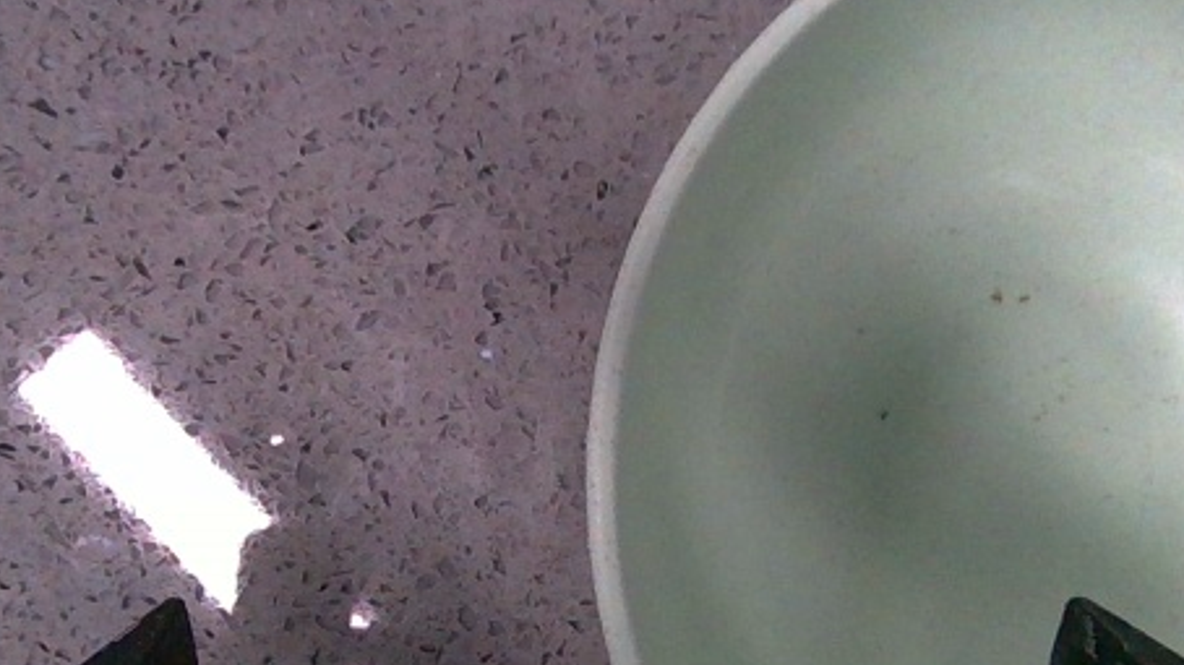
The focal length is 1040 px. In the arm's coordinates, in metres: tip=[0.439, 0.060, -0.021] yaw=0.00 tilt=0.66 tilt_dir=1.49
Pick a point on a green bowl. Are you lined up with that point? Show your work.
Green bowl: at (979, 329)
Where the gripper would land if it went straight down: (601, 626)
Gap right in the image ≈ 0.065 m
Gap up in the image ≈ 0.041 m
Image right, in the arm's axes = (cos(yaw), sin(yaw)) = (cos(0.00), sin(0.00)) = (1.000, 0.000)
Image up, in the arm's axes = (-sin(yaw), cos(yaw)) = (0.000, 1.000)
Move = gap right × image right + gap up × image up = 0.065 × (1.000, 0.000) + 0.041 × (0.000, 1.000) = (0.065, 0.041) m
Target = tip + move = (0.439, 0.060) + (0.065, 0.041) = (0.504, 0.101) m
Distance to move = √(0.065² + 0.041²) = 0.077 m
Lined up (within 0.02 m)? 0.077 ≥ 0.02, so no
